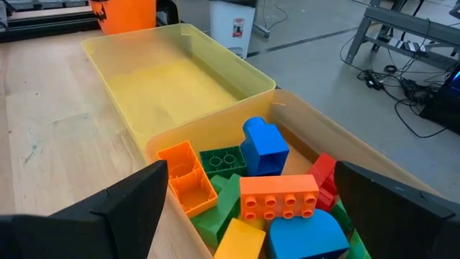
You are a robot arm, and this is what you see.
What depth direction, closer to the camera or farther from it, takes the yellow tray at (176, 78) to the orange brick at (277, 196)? closer
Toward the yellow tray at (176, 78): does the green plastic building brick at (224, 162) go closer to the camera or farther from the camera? farther
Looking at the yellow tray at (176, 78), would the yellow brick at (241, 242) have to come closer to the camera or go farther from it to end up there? farther
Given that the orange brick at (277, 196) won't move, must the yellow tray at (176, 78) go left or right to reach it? right
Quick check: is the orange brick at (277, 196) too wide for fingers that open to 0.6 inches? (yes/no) Yes
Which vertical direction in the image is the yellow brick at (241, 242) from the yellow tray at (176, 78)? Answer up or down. down
